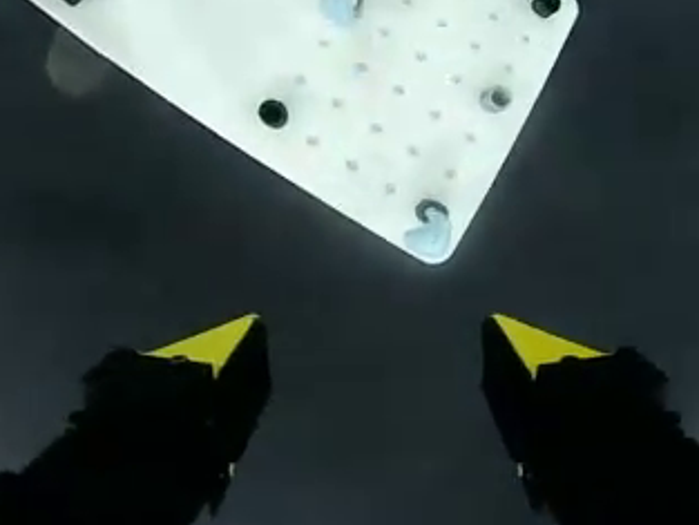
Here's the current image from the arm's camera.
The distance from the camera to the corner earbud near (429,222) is 20 cm.
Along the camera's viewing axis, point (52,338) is 21 cm out.
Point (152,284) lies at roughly 21 cm from the camera.
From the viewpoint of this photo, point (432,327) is 22 cm away.
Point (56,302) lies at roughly 20 cm from the camera.
